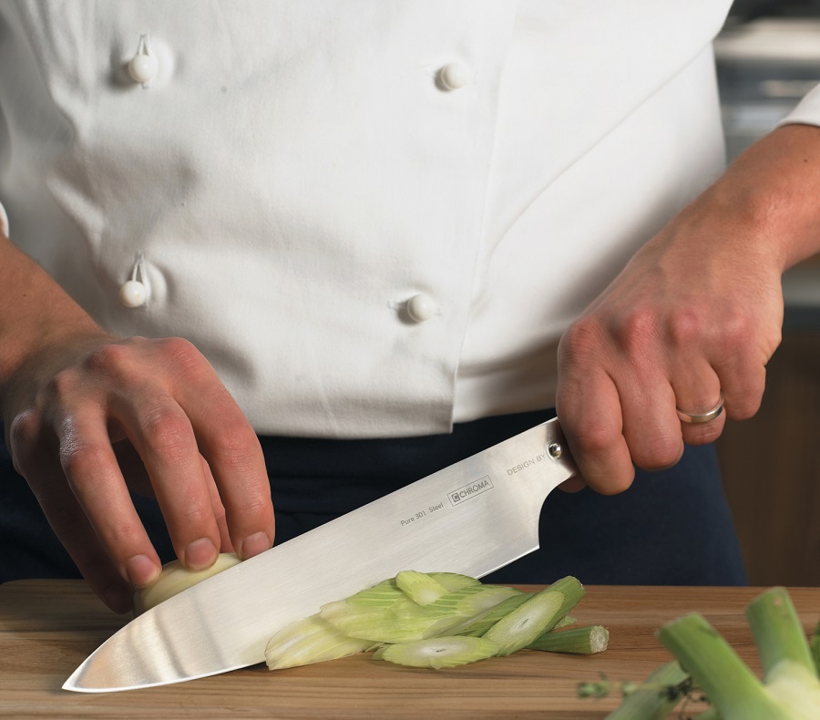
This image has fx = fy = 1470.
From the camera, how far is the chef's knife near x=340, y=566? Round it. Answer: 62 centimeters
